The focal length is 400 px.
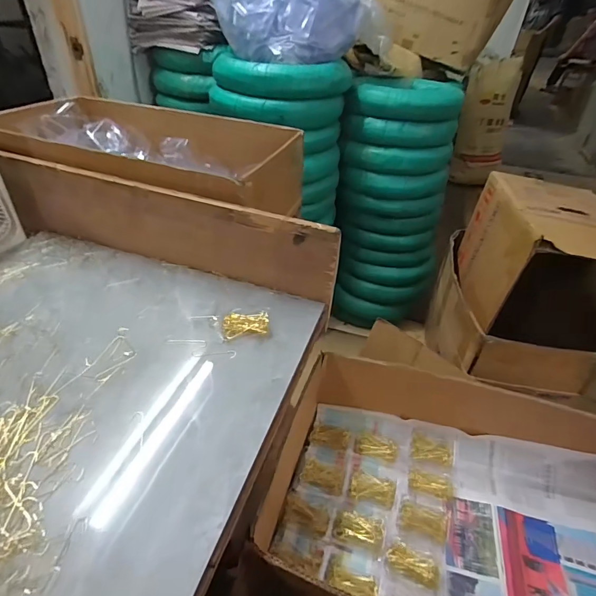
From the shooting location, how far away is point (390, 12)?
1733 mm

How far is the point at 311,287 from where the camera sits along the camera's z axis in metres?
0.688

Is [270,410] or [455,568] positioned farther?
[455,568]

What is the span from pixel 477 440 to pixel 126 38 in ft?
5.656

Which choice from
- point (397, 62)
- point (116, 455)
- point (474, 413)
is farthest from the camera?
point (397, 62)

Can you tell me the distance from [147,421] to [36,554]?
16.0cm

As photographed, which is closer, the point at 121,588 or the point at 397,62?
the point at 121,588

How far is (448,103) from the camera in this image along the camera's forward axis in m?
1.341

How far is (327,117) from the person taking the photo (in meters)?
1.345

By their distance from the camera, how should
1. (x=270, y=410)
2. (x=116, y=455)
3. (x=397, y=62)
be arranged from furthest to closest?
(x=397, y=62) → (x=270, y=410) → (x=116, y=455)

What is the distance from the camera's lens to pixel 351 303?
5.863 ft

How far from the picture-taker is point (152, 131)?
97.9cm

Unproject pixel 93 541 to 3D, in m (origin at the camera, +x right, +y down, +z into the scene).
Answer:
(-0.195, 0.233, 0.379)

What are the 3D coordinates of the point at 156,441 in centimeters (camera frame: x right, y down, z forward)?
(-16.8, 17.0, 46.9)

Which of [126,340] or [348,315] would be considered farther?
[348,315]

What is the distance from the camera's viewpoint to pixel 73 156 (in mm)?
749

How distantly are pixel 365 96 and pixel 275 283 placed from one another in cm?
94.9

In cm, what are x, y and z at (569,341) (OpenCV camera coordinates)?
(82.4, 13.2, 119.9)

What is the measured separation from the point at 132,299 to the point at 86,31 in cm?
119.1

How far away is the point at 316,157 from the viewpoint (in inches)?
54.69

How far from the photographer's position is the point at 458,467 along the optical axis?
0.708m

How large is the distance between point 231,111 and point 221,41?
30.8 centimetres

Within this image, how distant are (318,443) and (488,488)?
0.983 ft
